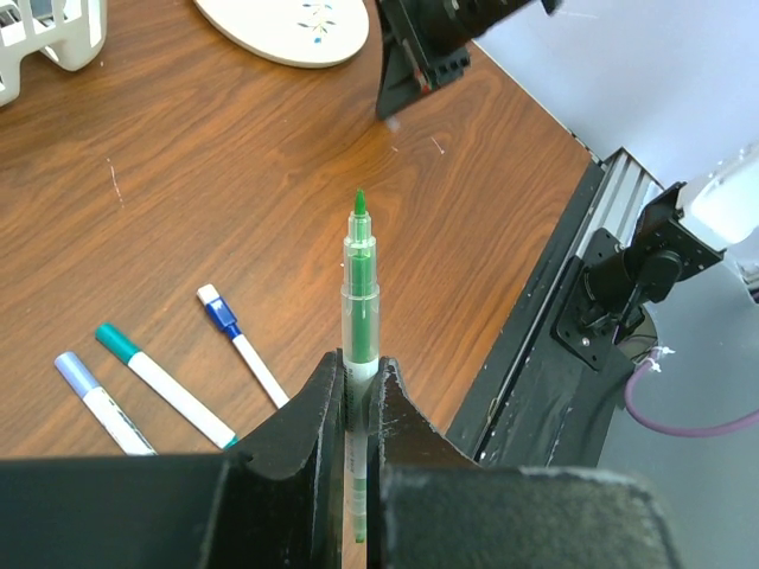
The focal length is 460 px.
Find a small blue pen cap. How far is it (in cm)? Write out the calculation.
Position in the image: (69, 364)
Edge pixels: (62, 355), (89, 391)
Size in pixels = √((89 - 62)² + (391 - 355)²) = 45 px
Real size ≈ 2.9 cm
Distance = focal length × real size / size in pixels = 460 × 2.9 / 45 = 29.6 cm
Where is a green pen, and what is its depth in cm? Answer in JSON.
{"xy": [359, 245], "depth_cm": 10.8}
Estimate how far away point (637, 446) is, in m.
0.48
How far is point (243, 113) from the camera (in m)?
0.44
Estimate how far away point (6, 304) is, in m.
0.30
